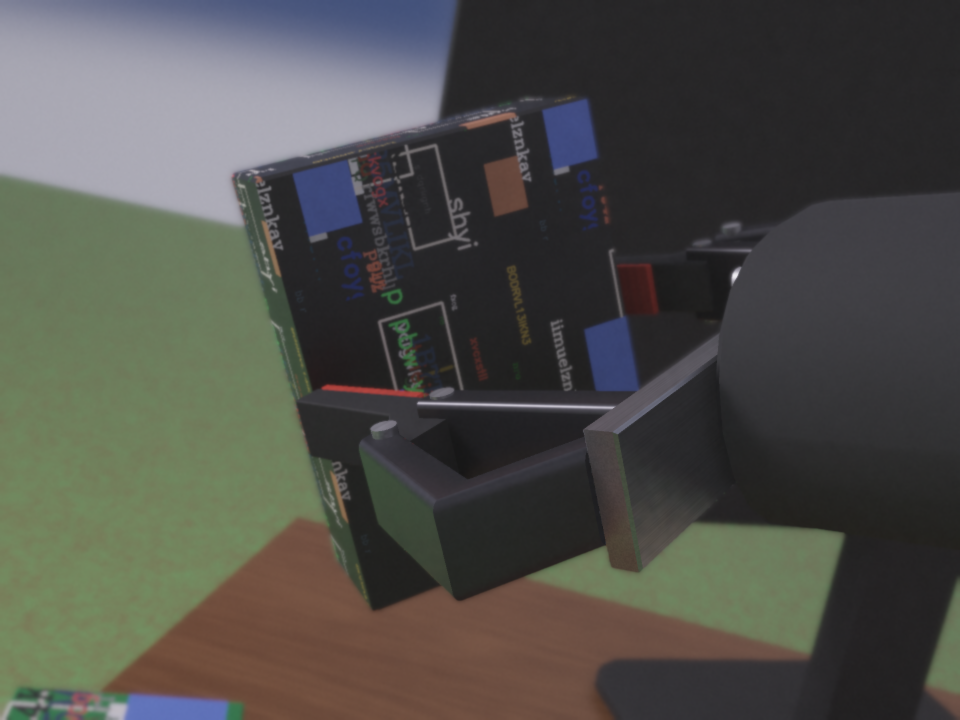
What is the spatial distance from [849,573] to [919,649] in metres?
0.058

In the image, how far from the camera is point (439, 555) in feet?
0.513

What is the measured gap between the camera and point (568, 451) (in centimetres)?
15.9

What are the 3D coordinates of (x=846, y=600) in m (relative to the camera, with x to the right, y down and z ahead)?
(0.185, 0.121, 0.550)

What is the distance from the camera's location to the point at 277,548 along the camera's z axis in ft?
2.410

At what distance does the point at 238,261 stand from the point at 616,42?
430.0 cm

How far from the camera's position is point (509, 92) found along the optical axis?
445 millimetres

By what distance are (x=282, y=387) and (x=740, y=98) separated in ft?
8.761

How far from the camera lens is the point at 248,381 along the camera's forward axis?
120.09 inches

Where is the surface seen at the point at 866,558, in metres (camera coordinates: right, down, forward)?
(0.191, 0.098, 0.538)

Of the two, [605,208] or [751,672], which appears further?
[751,672]

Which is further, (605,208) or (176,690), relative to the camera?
(176,690)

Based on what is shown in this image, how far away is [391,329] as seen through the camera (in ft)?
0.764

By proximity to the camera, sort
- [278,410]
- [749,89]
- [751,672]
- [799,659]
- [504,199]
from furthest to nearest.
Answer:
[278,410] → [799,659] → [751,672] → [749,89] → [504,199]

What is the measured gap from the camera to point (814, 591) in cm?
233.1

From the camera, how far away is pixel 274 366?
3.232 metres

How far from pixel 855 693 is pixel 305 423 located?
0.436 metres
